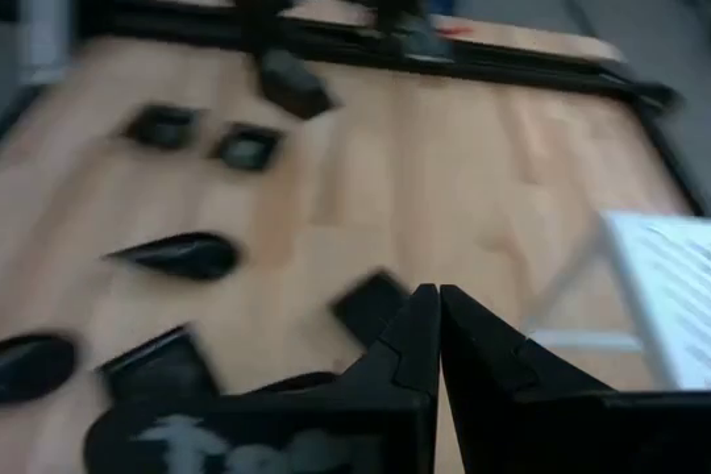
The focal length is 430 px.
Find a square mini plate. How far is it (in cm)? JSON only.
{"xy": [246, 145], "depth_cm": 43.9}
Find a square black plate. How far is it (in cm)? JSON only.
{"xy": [159, 370], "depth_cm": 29.0}
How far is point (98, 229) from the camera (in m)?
0.359
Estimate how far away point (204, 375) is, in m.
0.293
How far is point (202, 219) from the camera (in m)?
0.384
